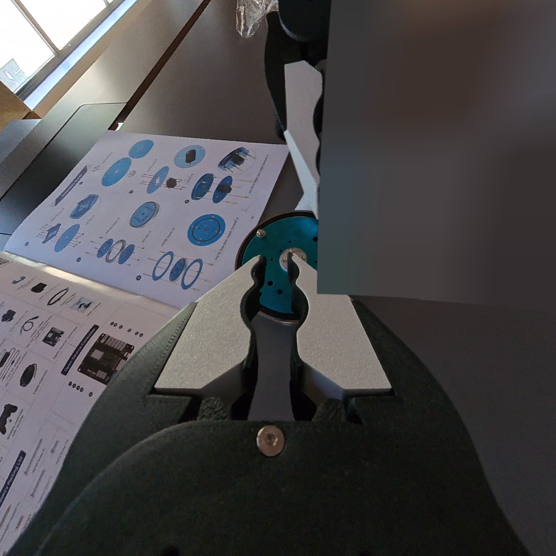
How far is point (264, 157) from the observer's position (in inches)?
10.41

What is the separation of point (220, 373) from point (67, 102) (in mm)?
587

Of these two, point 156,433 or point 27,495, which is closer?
point 156,433

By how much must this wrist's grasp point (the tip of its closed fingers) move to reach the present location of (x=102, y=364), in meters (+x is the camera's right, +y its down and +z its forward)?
(-0.132, 0.080, 0.023)

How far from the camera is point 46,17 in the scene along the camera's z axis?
2.621 metres

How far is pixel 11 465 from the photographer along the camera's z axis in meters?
0.164

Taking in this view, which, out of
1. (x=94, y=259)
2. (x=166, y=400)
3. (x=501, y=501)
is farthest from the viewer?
(x=94, y=259)

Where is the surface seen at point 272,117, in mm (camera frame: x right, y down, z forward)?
(-6, -201, 292)

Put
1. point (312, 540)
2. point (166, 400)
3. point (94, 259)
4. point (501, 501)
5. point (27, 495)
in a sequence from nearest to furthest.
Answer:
point (312, 540), point (166, 400), point (501, 501), point (27, 495), point (94, 259)

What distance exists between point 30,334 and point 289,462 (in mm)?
258

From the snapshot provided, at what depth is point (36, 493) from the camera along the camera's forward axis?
15.5 centimetres

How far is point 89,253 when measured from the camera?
24.4 centimetres

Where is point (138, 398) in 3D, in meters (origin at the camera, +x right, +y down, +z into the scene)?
(-0.037, 0.032, 0.062)

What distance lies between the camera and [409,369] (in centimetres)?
6.9

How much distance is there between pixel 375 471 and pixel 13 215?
450 mm

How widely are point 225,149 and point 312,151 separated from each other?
0.165 metres

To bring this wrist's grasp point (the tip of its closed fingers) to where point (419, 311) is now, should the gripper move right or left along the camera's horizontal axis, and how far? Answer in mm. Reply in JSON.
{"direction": "right", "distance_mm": 103}

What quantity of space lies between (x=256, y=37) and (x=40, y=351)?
0.525 m

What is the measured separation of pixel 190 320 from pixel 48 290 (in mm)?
227

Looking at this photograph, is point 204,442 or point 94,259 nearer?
point 204,442

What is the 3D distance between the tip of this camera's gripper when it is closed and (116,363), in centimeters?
14.5

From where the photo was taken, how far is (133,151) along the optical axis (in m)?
0.311

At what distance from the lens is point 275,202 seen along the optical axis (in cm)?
23.4

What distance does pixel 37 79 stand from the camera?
2.605 metres

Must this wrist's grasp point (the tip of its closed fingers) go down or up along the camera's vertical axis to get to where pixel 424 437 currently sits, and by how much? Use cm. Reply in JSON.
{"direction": "down", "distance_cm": 5.1}

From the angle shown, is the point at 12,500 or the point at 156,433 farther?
the point at 12,500

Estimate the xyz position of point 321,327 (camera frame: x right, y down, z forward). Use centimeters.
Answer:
(1.6, 1.8, 8.3)
